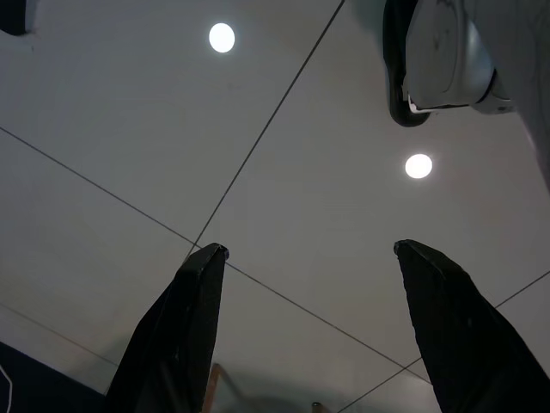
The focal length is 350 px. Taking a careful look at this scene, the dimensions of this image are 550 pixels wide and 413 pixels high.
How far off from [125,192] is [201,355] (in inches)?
28.99

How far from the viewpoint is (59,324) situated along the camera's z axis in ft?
3.132

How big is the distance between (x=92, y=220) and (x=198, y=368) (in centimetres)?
83.0

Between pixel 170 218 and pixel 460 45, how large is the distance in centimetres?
65.4

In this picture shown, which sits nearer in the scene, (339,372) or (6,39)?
(6,39)

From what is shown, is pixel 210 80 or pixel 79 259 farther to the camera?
pixel 79 259

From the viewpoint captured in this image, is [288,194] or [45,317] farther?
[45,317]

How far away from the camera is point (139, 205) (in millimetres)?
751

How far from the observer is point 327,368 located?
35.07 inches

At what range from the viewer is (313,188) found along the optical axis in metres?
0.660

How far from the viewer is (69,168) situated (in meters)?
0.754

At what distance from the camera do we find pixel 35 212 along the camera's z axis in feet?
2.685

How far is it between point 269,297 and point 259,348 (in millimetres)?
172

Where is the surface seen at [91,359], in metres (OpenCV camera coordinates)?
(-0.547, 0.449, 1.010)

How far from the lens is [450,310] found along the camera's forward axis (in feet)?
0.250

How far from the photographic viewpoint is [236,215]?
71.8 cm

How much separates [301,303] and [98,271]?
503mm

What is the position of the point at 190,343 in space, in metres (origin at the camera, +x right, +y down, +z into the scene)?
(-0.018, 0.028, 0.071)

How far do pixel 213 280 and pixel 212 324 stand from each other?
11 millimetres

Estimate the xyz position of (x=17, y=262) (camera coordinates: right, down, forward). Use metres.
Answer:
(-0.662, 0.145, 0.876)

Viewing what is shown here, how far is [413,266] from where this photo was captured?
0.099 meters
